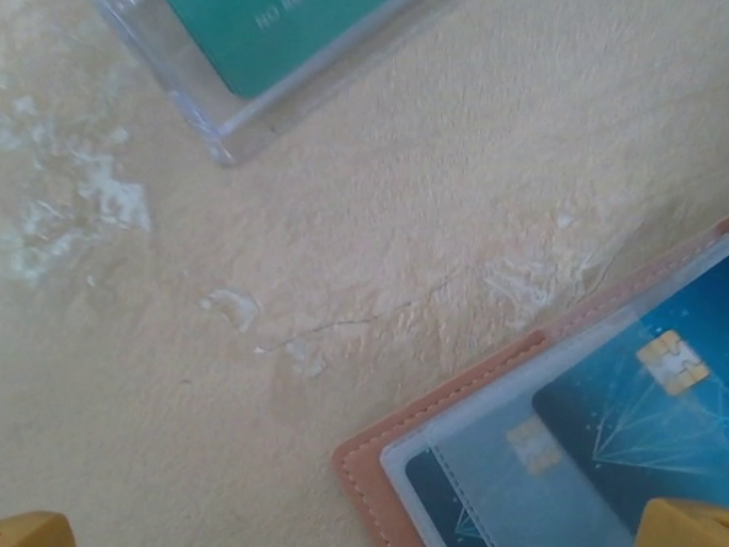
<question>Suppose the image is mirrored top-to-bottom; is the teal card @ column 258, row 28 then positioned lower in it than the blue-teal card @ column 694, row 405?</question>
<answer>yes</answer>
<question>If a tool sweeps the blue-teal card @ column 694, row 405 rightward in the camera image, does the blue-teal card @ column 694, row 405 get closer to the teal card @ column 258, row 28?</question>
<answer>no</answer>
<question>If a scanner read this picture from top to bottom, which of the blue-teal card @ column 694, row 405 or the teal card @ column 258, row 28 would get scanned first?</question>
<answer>the teal card</answer>
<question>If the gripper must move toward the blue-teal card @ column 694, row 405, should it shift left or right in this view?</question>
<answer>right</answer>
